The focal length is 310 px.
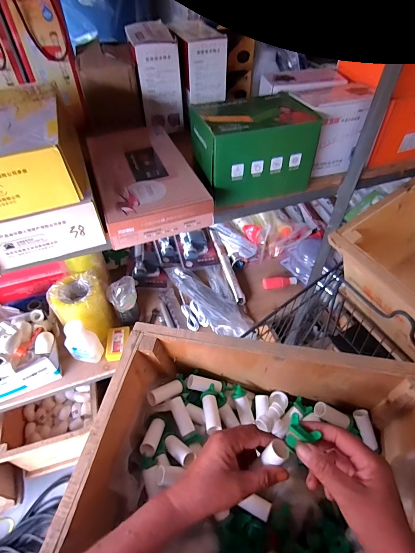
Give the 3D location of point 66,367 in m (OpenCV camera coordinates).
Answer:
(-0.402, 0.260, 0.890)

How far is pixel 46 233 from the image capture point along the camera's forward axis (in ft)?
1.59

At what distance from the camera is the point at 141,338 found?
0.46 m

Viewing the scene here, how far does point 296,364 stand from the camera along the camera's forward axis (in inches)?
16.57

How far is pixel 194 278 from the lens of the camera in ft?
3.57

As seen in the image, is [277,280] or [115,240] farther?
[277,280]

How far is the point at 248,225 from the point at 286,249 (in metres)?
0.17

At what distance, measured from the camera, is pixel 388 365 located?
0.38m

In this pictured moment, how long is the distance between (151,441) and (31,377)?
1.766 feet

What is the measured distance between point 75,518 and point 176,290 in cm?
76.8

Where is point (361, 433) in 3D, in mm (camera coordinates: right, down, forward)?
(242, 248, 490)

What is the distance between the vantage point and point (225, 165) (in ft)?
1.81

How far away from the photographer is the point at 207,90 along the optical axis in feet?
2.67

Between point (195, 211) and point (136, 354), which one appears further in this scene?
point (195, 211)

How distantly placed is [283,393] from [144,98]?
74.9 centimetres

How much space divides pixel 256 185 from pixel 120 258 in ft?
2.22

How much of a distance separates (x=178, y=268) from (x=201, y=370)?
62.0 centimetres

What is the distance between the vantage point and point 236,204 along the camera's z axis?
62.1cm

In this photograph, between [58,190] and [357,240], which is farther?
[357,240]

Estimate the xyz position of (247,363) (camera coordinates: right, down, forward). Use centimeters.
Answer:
(5.8, 12.7, 45.5)

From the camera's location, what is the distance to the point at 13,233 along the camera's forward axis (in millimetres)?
461

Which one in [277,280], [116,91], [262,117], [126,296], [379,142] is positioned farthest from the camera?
[277,280]

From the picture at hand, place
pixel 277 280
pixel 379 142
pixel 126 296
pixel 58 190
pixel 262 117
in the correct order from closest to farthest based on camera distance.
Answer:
pixel 58 190 < pixel 262 117 < pixel 379 142 < pixel 126 296 < pixel 277 280
